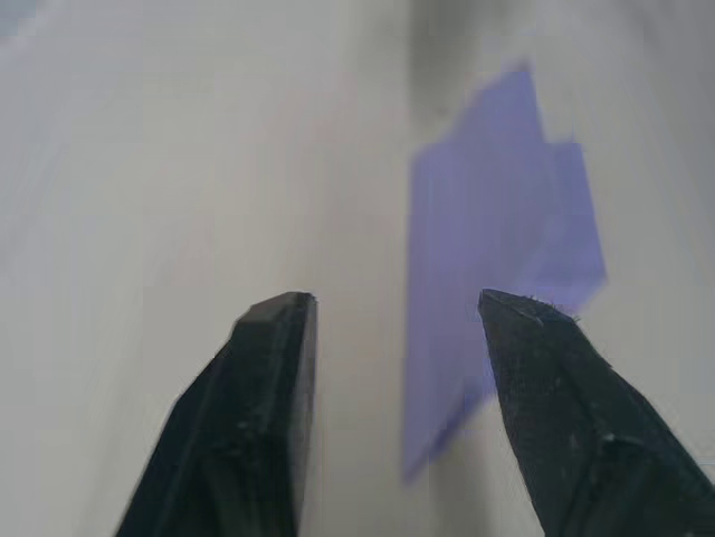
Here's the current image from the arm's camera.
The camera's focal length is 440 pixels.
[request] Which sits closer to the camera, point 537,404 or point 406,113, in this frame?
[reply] point 537,404
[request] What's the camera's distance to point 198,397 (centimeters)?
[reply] roughly 6.4cm
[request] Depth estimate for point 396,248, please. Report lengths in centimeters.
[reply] roughly 16.5cm
